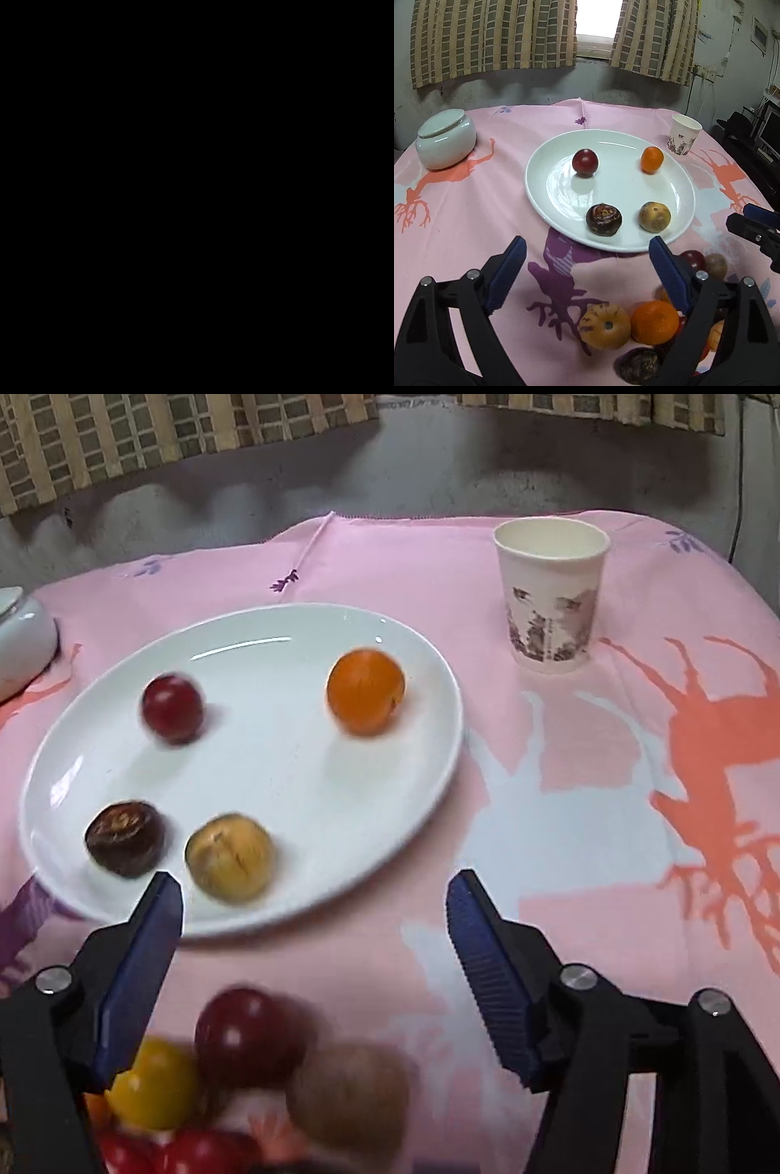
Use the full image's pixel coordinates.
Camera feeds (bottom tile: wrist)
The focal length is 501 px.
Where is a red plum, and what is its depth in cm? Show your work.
Position in the image: (173, 709)
Endpoints: (171, 673), (171, 745)
Size in pixels = 745 - 673 = 72 px
Real size ≈ 4.4 cm
Distance = focal length × real size / size in pixels = 501 × 4.4 / 72 = 30.6 cm
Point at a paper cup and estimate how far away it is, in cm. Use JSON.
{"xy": [551, 594], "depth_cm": 24.8}
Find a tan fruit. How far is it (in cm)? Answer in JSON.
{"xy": [229, 855], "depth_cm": 19.8}
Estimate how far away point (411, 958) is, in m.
0.19
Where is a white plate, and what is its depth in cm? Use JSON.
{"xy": [289, 781], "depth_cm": 26.6}
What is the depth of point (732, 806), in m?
0.18
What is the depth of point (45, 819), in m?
0.25
